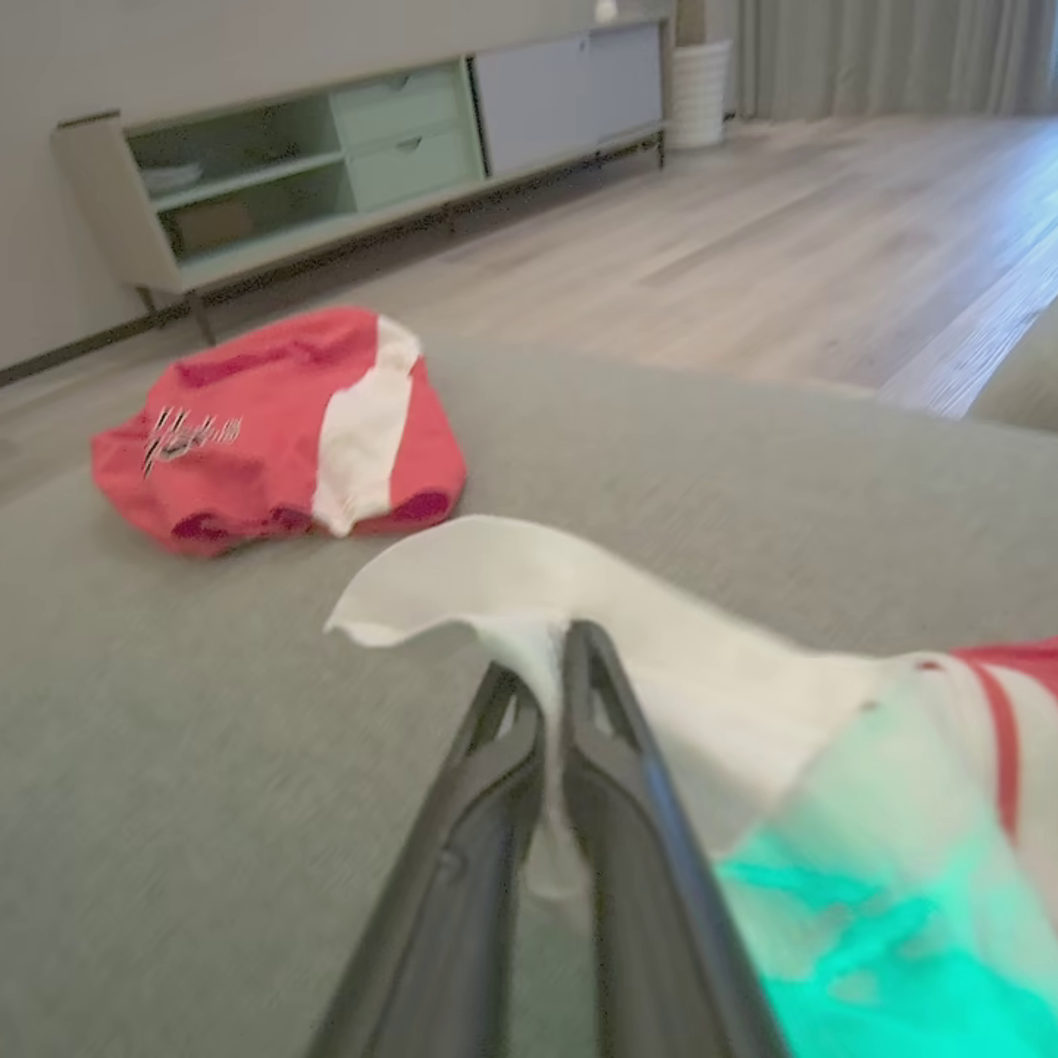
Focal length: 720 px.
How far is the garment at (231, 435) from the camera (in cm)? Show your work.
Real size ≈ 17.2 cm
Endpoints: (91, 453), (441, 410)
Size in the image = √((441 − 91)² + (453 − 410)²) = 353 px
Distance = focal length × real size / size in the image = 720 × 17.2 / 353 = 35.1 cm
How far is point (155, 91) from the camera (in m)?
1.801
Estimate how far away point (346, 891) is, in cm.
18.0
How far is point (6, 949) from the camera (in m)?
0.191
